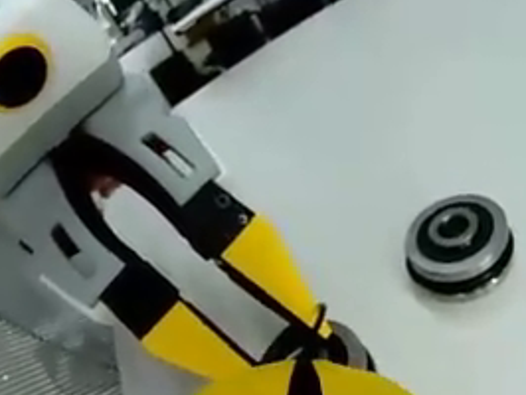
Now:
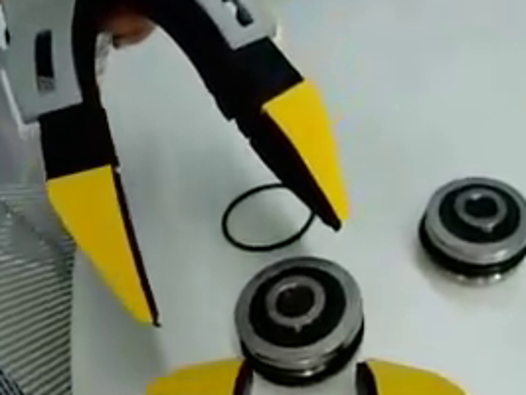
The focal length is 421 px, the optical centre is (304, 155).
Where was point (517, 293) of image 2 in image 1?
[511, 297]
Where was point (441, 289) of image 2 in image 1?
[439, 311]
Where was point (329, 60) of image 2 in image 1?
[297, 127]
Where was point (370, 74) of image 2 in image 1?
[336, 128]
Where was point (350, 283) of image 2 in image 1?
[348, 333]
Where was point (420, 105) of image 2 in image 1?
[386, 143]
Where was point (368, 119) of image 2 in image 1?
[343, 173]
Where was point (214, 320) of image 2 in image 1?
hidden
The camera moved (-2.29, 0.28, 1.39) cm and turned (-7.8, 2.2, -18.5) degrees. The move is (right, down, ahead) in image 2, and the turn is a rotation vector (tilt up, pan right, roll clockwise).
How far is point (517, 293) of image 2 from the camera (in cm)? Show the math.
In image 1: (511, 297)
Lens distortion: too large to triangulate
Estimated depth ≈ 13.5 cm
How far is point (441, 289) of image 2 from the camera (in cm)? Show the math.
In image 1: (439, 311)
Lens distortion: too large to triangulate
Estimated depth ≈ 14.4 cm
